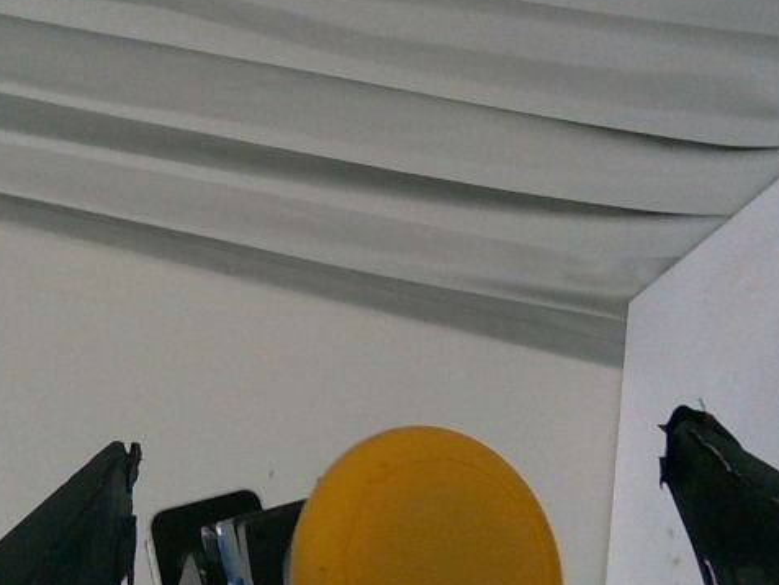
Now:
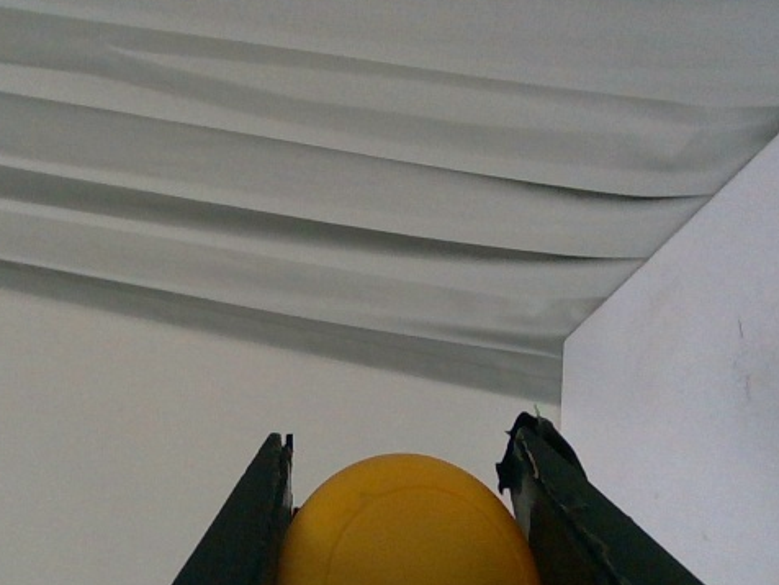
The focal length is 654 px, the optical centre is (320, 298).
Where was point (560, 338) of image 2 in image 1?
[625, 299]
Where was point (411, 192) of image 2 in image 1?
[482, 137]
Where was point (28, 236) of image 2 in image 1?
[80, 180]
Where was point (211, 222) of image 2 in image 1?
[268, 166]
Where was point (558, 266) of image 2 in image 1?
[633, 221]
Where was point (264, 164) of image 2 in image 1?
[327, 105]
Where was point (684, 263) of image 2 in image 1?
[777, 220]
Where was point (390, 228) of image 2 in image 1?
[455, 177]
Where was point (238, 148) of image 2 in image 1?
[300, 86]
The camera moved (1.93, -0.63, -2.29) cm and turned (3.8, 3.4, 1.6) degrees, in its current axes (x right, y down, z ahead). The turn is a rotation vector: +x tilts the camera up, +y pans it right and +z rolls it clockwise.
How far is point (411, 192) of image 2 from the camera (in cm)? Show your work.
Match in image 1: (482, 137)
Lens distortion: small
Without the rotation = (482, 137) rotated by (-3.8, -3.4, -1.6) degrees = (436, 180)
Disparity in x = 436 − 411 = 25 px
Pixels from centre = 436 − 320 = 116 px
Depth = (focal length × move right − pixels from centre × move ahead) ÷ disparity = (654 × 1.93 − 116 × (-2.29)) ÷ 25 = (1262.22 − (-265.64)) ÷ 25 = 1527.86 ÷ 25 = 61.1 cm
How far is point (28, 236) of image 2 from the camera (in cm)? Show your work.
Match in image 1: (80, 180)
Lens distortion: small
Without the rotation = (80, 180) rotated by (-3.8, -3.4, -1.6) degrees = (35, 229)
Disparity in x = 35 − 28 = 7 px, too small to triangulate
Estimated depth ≈ 79.6 cm
